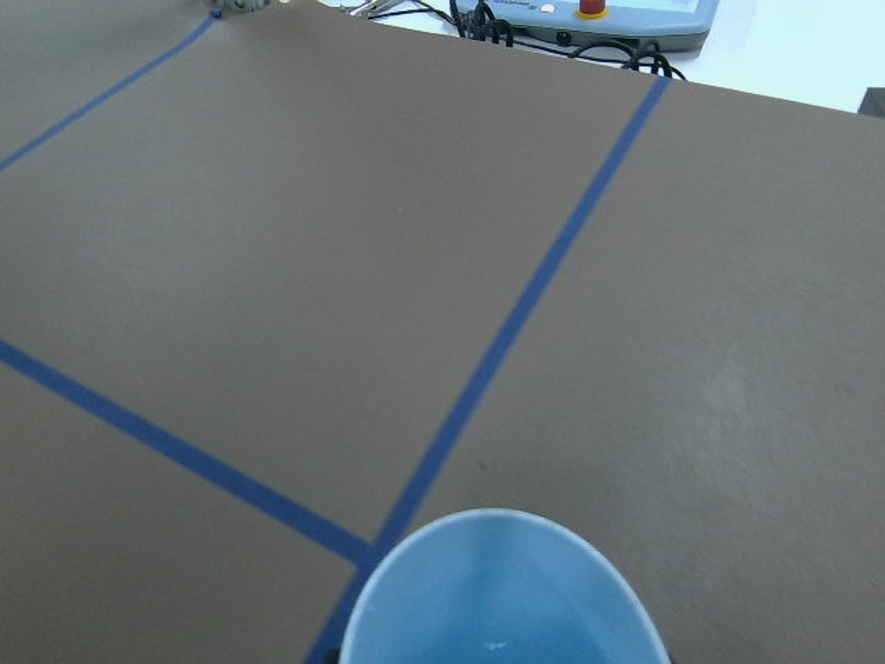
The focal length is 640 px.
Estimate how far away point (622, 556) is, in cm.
25.1
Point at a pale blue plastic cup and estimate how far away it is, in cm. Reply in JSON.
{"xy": [490, 587], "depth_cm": 17.3}
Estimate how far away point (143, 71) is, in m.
0.54
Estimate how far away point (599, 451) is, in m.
0.28
